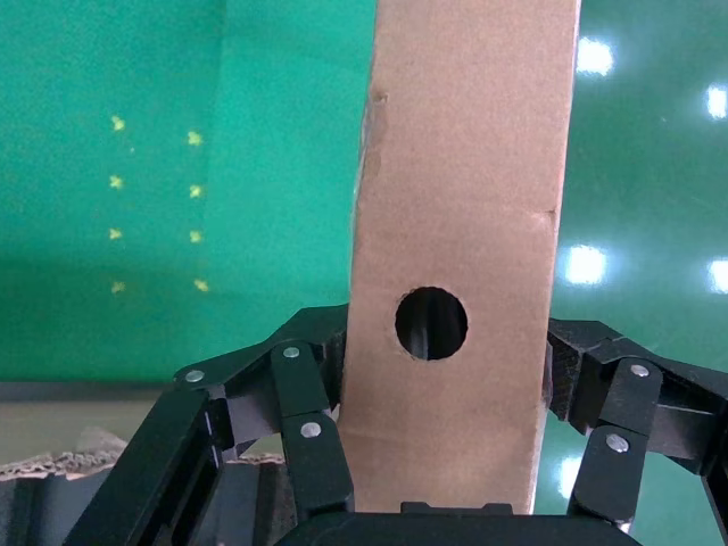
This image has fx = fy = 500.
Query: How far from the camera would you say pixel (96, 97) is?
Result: Approximately 20.2 inches.
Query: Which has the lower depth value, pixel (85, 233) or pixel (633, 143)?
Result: Pretty sure it's pixel (85, 233).
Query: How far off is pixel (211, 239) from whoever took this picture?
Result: Its depth is about 21.4 inches.
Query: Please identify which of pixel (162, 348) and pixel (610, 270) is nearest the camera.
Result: Pretty sure it's pixel (162, 348).
